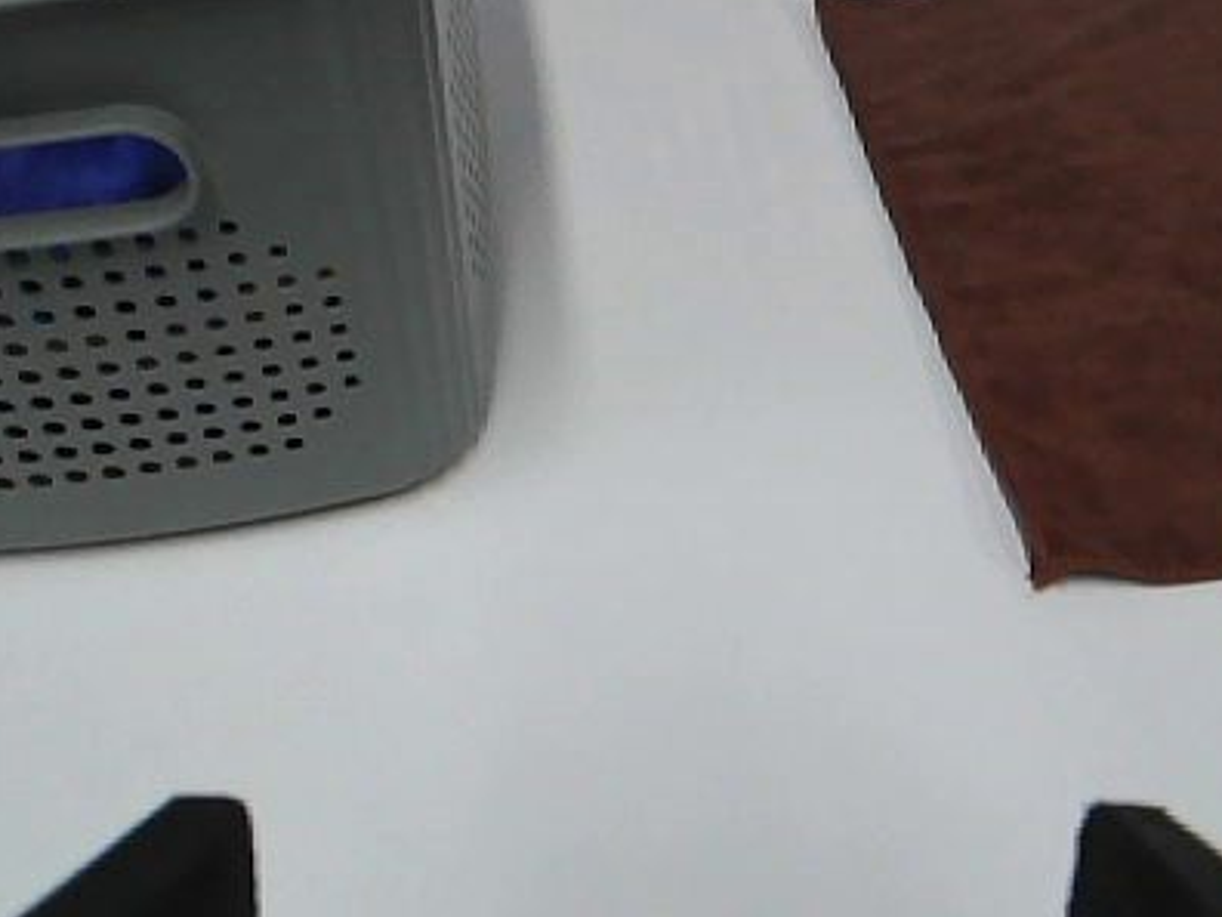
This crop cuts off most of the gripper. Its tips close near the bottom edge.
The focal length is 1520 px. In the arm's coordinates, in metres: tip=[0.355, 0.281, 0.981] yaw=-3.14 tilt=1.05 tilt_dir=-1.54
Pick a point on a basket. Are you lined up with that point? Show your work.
Basket: pixel (251, 344)
Where the gripper would land if lowered vertically: below the picture
Gap right in the picture ≈ -0.117 m
Gap up in the picture ≈ 0.242 m
Picture right, in the arm's axes = (cos(yaw), sin(yaw)) = (cos(-3.14), sin(-3.14)) = (-1.000, -0.002)
Picture up, in the arm's axes = (-sin(yaw), cos(yaw)) = (0.002, -1.000)
Move = gap right × picture right + gap up × picture up = -0.117 × (-1.000, -0.002) + 0.242 × (0.002, -1.000) = (0.117, -0.242) m
Target = tip + move = (0.355, 0.281) + (0.117, -0.242) = (0.472, 0.039) m
Distance to move = √(0.117² + (-0.242)²) = 0.269 m
Lined up (within 0.02 m)? 0.269 ≥ 0.02, so no
